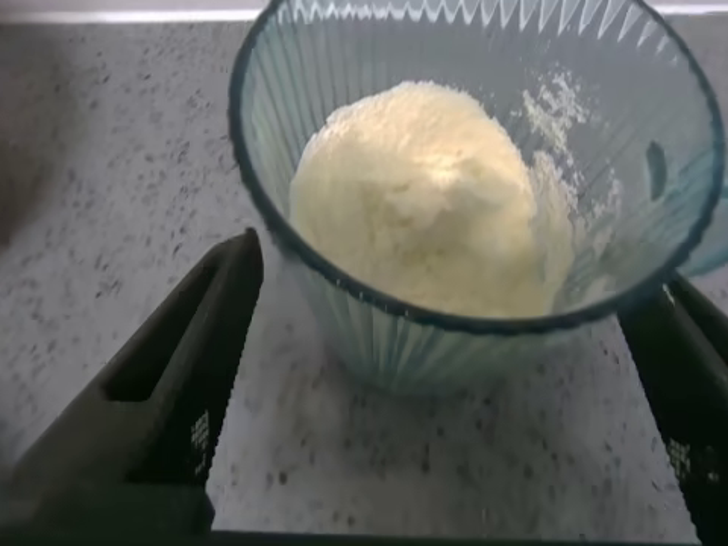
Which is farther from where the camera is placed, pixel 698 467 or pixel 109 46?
pixel 109 46

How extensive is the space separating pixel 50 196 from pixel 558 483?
0.695 feet

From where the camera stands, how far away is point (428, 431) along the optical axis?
0.532 feet

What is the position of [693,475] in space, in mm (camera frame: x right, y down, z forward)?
(60, 37, 84)

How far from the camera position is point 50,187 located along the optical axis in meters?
0.20

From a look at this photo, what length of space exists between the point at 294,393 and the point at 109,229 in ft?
0.31

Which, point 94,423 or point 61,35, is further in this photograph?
point 61,35

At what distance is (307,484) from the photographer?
15.6 centimetres

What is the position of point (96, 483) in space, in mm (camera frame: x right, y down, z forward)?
(-35, 28, 66)

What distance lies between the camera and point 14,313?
0.582ft

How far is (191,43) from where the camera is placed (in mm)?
226

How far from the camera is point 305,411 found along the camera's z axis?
165 millimetres

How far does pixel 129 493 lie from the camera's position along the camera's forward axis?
0.211 feet

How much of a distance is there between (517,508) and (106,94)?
22.7cm

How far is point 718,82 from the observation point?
22.4cm

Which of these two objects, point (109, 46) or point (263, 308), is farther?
point (109, 46)

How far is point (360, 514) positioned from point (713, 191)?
130mm
